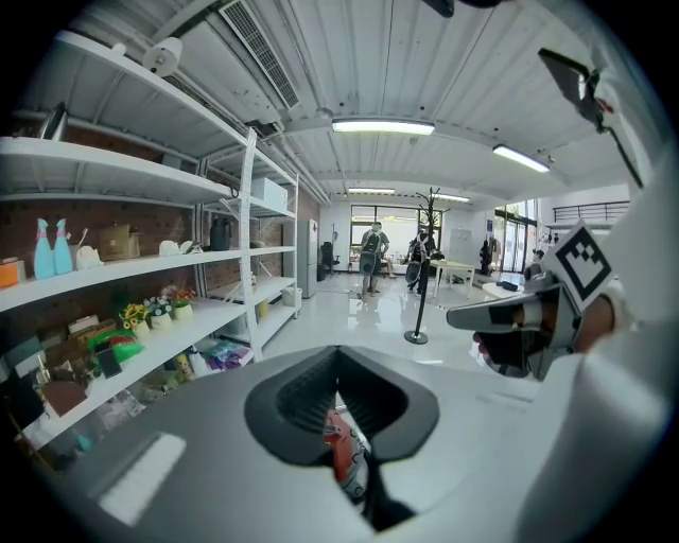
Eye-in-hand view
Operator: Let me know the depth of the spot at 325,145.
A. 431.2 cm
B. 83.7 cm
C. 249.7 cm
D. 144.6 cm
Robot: C
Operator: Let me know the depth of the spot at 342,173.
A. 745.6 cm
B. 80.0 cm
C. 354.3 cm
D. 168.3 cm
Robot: C
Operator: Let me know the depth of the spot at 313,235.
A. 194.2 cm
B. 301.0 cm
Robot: B
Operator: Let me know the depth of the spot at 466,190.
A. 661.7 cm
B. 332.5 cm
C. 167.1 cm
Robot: B
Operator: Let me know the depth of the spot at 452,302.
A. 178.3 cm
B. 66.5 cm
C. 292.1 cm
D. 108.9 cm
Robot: C
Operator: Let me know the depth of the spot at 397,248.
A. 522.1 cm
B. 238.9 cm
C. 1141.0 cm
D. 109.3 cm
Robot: A
